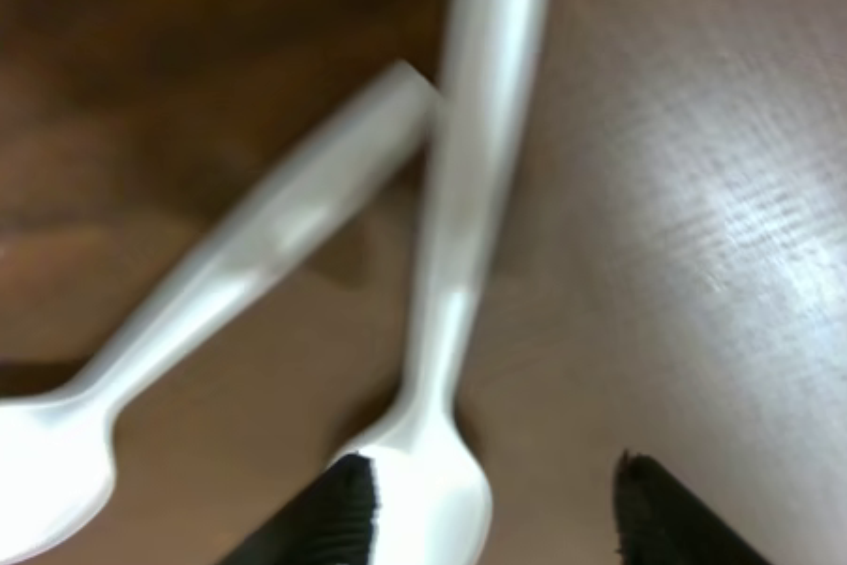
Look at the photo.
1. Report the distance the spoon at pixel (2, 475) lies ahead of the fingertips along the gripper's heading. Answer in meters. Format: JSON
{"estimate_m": 0.033}
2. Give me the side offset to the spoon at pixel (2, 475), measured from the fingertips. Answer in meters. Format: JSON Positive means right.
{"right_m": -0.111}
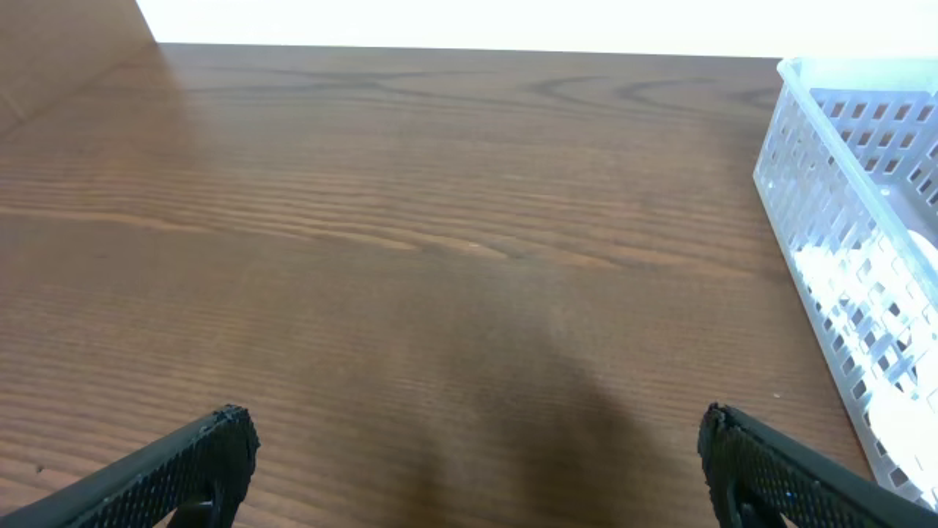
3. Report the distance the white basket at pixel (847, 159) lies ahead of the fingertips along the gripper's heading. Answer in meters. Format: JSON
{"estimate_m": 0.162}
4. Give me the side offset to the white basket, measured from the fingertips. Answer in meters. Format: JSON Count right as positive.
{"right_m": 0.187}
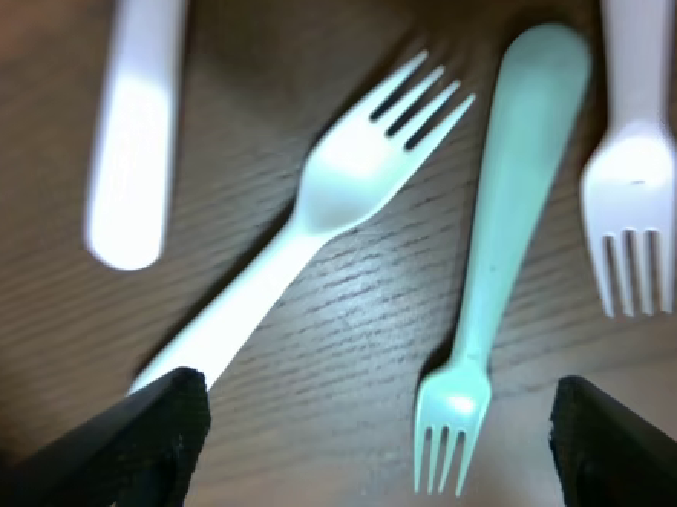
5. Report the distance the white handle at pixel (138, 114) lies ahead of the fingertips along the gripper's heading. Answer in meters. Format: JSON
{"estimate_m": 0.065}
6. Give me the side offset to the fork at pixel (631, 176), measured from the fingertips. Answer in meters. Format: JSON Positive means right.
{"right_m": 0.072}
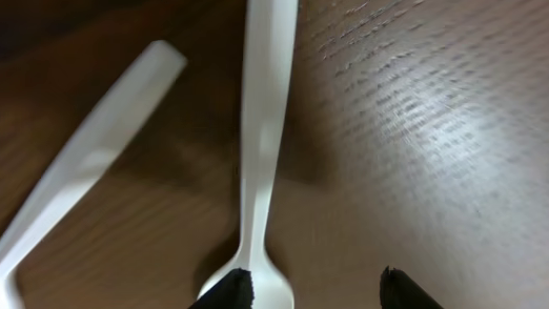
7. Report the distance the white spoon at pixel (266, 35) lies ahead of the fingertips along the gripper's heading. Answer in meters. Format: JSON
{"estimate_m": 0.019}
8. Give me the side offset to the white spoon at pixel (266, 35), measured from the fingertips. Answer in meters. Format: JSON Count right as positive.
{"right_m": -0.010}
